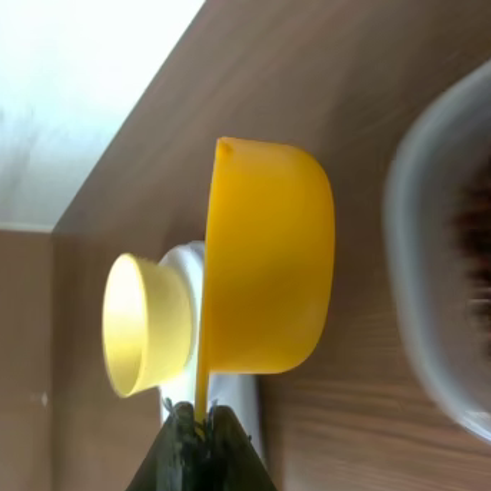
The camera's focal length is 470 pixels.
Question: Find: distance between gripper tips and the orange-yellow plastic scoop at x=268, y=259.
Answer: 1.5 inches

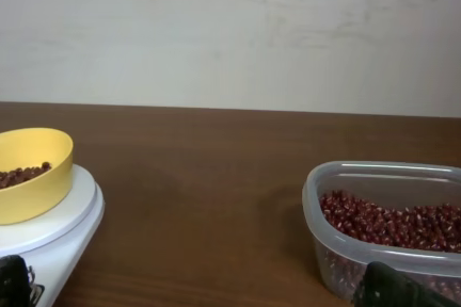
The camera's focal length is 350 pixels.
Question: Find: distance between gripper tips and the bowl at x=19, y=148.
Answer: 13.6 inches

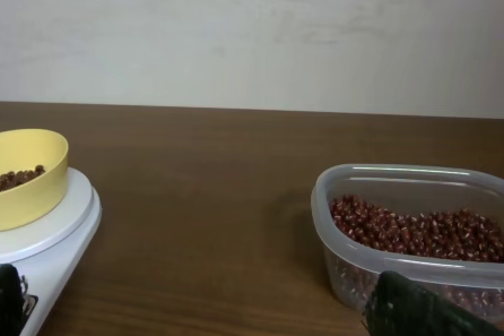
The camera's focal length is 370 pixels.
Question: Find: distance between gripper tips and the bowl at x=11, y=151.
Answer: 13.7 inches

